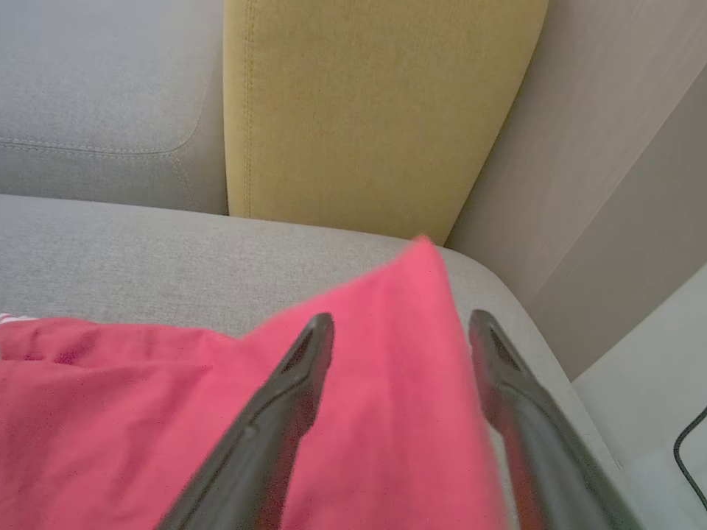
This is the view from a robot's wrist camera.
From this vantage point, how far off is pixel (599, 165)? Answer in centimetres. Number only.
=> 31.8
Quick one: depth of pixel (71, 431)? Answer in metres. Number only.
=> 0.142
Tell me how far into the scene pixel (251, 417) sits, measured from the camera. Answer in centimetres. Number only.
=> 7.5
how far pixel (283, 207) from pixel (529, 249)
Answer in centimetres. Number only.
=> 29.0
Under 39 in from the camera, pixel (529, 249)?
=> yes
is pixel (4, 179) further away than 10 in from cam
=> yes
